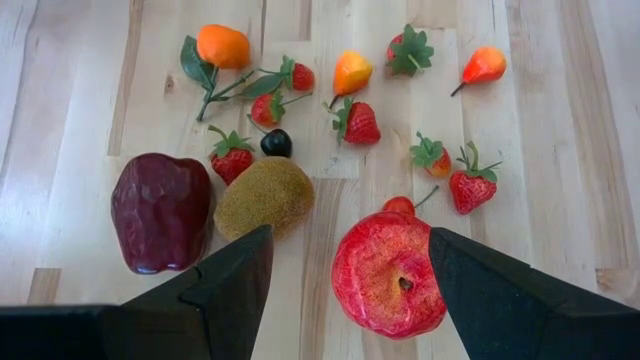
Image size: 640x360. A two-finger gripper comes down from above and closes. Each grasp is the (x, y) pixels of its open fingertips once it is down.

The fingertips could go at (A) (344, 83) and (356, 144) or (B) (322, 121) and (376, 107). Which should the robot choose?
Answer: B

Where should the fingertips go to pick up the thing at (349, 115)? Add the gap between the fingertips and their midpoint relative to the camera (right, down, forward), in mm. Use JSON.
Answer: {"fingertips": [[339, 156], [374, 105]], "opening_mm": 53, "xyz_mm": [28, -43, 265]}

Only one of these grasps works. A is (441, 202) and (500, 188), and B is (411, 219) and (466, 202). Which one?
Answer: A

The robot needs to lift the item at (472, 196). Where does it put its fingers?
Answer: [[421, 197], [513, 171]]

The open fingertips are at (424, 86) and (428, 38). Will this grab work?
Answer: Yes

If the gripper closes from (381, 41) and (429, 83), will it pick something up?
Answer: Yes

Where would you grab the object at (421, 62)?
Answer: [[386, 37], [430, 81]]

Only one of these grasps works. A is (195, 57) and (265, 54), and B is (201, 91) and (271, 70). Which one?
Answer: A

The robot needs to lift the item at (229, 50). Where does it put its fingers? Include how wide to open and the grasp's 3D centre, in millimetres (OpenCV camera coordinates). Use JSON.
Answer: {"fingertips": [[192, 49], [270, 66]], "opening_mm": 73, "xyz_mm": [-80, -110, 282]}

